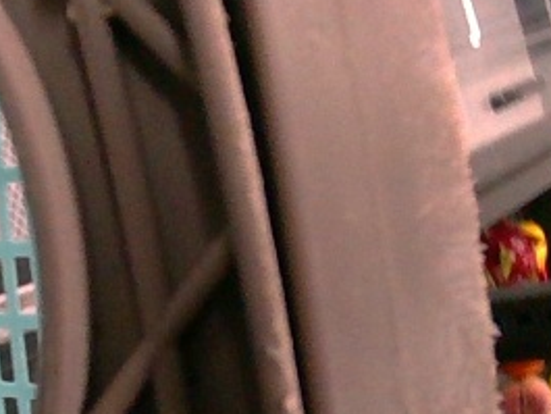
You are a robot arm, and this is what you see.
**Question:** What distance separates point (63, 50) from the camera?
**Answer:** Roughly 7.4 centimetres from the viewpoint.

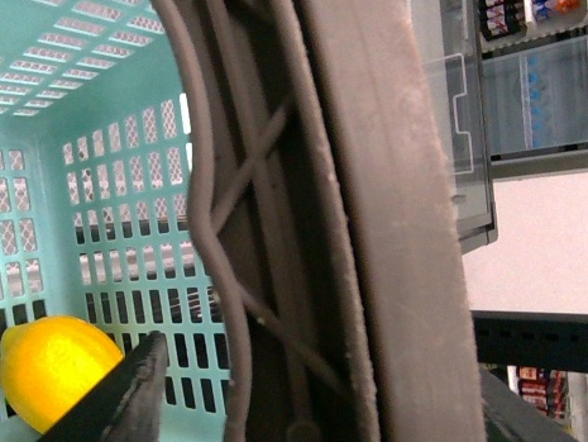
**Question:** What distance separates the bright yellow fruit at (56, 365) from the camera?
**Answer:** Roughly 27.8 centimetres from the viewpoint.

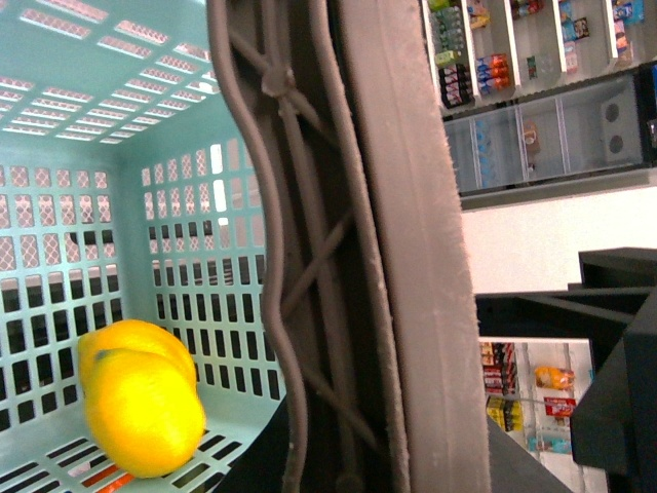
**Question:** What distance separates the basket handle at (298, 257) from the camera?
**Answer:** Roughly 7.9 centimetres from the viewpoint.

